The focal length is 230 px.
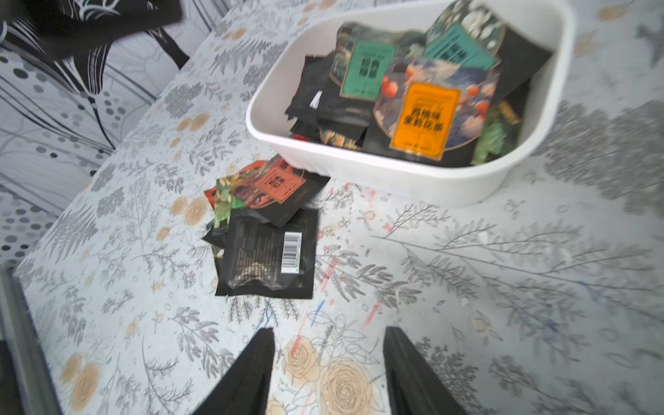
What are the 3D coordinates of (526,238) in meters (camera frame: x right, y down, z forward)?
(0.138, 0.020, 0.162)

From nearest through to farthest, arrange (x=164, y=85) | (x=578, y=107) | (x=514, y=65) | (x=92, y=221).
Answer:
(x=514, y=65) < (x=578, y=107) < (x=92, y=221) < (x=164, y=85)

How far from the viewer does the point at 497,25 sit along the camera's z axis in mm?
174

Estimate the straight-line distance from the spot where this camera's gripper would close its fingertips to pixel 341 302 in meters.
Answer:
0.097

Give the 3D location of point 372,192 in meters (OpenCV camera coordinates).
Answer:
(0.042, -0.013, 0.222)

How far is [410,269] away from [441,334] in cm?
4.4

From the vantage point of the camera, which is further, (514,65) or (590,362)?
(514,65)

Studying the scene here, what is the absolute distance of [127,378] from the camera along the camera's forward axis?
235 mm

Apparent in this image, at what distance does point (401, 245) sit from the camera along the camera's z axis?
0.191 metres

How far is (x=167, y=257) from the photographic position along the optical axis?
288 mm

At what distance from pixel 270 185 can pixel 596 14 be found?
1.128 feet

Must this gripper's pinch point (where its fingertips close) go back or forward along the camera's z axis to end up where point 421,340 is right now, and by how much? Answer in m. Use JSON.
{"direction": "forward", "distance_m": 0.064}

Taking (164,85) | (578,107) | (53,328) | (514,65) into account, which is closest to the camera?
(514,65)

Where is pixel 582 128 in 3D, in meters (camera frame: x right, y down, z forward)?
(0.195, -0.057, 0.179)

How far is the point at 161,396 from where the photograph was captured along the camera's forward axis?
213mm

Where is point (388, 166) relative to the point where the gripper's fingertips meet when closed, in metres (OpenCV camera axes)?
(0.038, -0.076, 0.055)

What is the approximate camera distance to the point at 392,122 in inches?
7.09

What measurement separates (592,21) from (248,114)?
1.089ft

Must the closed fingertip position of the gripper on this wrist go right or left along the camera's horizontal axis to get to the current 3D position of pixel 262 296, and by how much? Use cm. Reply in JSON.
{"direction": "left", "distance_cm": 6.3}

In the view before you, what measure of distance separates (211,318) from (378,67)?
10.48 inches

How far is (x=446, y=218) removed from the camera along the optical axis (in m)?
0.188

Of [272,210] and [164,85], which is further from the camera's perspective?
[164,85]

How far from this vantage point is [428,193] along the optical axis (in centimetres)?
17.2

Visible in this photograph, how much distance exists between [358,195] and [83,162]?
63.7cm

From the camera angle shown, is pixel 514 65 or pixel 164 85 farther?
pixel 164 85

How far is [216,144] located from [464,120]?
0.332m

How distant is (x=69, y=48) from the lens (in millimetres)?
127
